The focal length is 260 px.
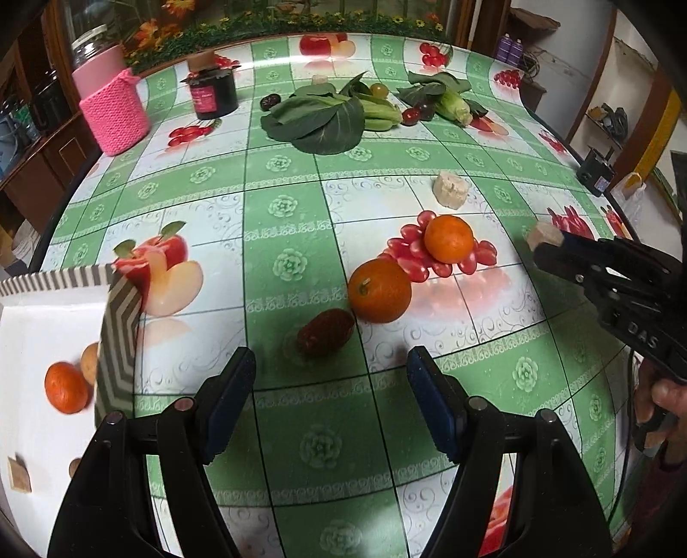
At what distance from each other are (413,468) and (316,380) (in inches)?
2.66

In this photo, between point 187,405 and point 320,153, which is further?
point 320,153

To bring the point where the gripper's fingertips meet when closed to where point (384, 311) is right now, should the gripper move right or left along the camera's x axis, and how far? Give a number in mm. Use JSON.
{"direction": "right", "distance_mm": 25}

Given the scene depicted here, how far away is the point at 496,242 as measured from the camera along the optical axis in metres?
0.17

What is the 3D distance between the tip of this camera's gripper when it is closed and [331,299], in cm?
2.9

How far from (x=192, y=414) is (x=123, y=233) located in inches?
7.14

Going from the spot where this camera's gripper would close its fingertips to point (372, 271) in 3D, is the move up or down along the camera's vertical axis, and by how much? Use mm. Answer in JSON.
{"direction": "up", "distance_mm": 39}

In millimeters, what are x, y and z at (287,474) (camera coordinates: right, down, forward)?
(-20, 91, 99)

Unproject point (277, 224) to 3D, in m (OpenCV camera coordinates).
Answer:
(-0.035, -0.037, 0.170)

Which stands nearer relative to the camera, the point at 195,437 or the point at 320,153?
the point at 195,437

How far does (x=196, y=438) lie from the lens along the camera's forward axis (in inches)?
2.49

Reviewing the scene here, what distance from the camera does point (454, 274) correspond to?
0.15 meters

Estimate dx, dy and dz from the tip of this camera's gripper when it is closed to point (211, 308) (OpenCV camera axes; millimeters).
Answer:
(-68, -19, 9)

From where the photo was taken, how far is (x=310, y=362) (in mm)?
128

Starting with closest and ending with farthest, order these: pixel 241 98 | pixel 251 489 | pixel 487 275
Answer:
pixel 251 489
pixel 487 275
pixel 241 98

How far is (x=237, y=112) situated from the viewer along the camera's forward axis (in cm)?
26.4

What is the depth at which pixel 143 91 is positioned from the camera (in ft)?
0.93

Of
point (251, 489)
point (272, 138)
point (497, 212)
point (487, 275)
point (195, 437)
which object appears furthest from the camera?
point (272, 138)

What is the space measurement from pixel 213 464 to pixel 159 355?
6.8 cm

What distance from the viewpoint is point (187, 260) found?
0.15m

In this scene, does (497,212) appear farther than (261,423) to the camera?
Yes

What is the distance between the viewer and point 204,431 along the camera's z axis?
65mm

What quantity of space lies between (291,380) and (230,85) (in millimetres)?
321

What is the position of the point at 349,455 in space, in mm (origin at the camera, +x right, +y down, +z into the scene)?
(9, 82, 105)

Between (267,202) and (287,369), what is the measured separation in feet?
0.38

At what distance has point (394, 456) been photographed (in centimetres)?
10.5

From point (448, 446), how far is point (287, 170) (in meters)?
0.21
